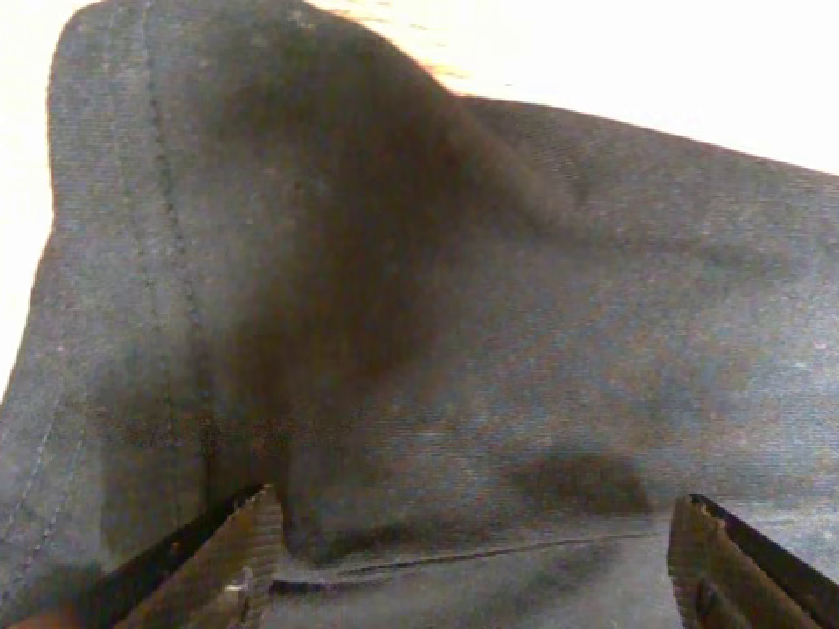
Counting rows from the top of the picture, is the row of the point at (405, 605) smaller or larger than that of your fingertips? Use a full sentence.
The row number is larger for the point at (405, 605).
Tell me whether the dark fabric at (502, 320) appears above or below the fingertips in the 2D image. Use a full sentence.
In the 2D image, the dark fabric at (502, 320) is above the fingertips.
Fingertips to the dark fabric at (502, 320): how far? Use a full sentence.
The distance from the fingertips to the dark fabric at (502, 320) is 4.1 cm.
